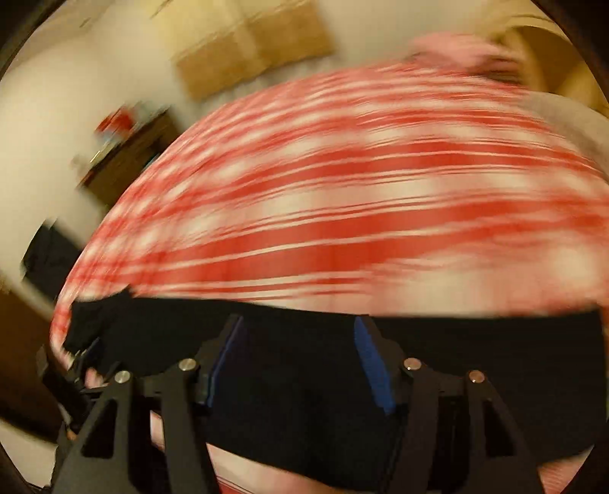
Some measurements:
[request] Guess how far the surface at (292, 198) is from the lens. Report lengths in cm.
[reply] Roughly 33.1cm.
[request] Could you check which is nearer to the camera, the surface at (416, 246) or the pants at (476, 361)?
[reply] The pants at (476, 361) sits closer.
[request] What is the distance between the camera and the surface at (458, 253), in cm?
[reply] Estimated at 17.6cm.
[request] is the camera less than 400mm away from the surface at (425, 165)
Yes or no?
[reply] Yes
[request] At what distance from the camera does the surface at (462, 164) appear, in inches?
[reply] Roughly 10.3in.
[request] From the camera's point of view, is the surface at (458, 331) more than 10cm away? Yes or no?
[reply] Yes
